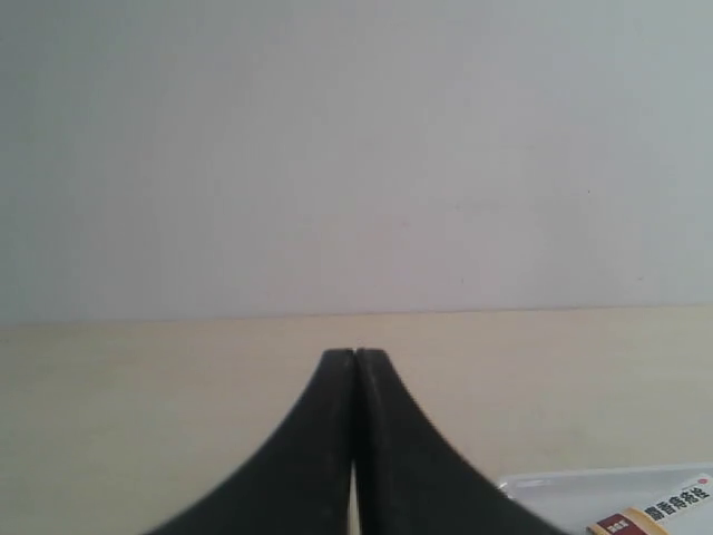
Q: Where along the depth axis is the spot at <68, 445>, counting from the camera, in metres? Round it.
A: That's 0.47m.
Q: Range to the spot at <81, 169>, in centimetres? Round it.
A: 61cm.
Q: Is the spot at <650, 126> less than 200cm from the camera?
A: Yes.
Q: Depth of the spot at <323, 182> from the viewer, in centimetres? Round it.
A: Close to 65cm.
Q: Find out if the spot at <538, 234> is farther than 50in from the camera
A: No.
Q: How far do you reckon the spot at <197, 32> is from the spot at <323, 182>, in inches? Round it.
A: 8in
